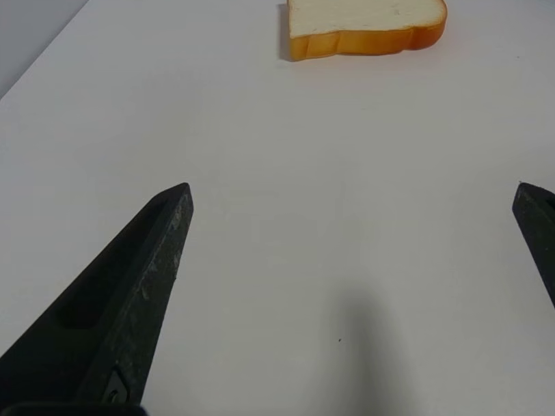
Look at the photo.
Query: What's the distance to the surface at x=197, y=66 from the camera position? A rough figure will do.
Result: About 352 millimeters.
Query: What's the distance to the surface at x=35, y=251 from the camera position? A rough figure will do.
Result: About 234 millimeters.
Query: What's the distance to the surface at x=204, y=70 from the camera position? A rough figure will do.
Result: About 348 millimeters.
Query: What's the distance to the surface at x=370, y=337 from the camera position? A rough figure will do.
Result: About 181 millimeters.
Query: What's the distance to the surface at x=542, y=179 from the camera position? A rough figure will do.
Result: About 233 millimeters.
